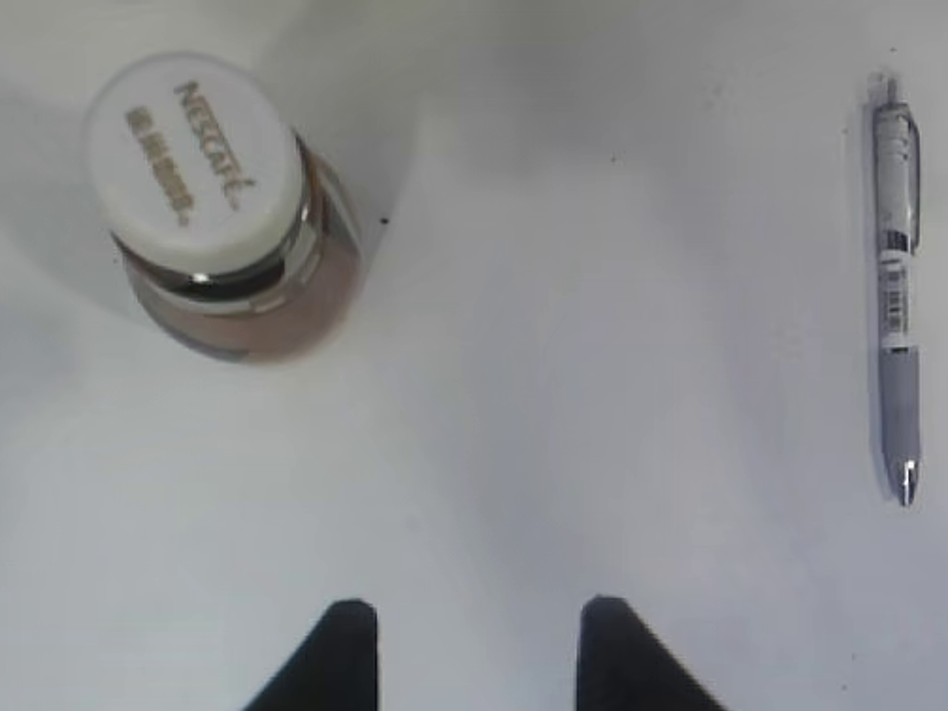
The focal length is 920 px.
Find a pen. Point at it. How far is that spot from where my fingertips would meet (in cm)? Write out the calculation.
Where the fingertips would meet: at (477, 665), depth ≈ 12.0 cm
Pen: at (898, 136), depth ≈ 32.1 cm
Forward = object depth − fingertip depth = 32.1 − 12.0 = 20.1 cm
Right of the fingertips ≈ 14.8 cm
Down from the fingertips ≈ -12.9 cm
Straight-line distance = √(forward² + right² + down²) = √(20.1² + 14.8² + (-12.9)²) = 28.1 cm
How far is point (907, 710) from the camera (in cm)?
34.0
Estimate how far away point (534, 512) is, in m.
0.317
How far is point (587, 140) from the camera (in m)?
0.314
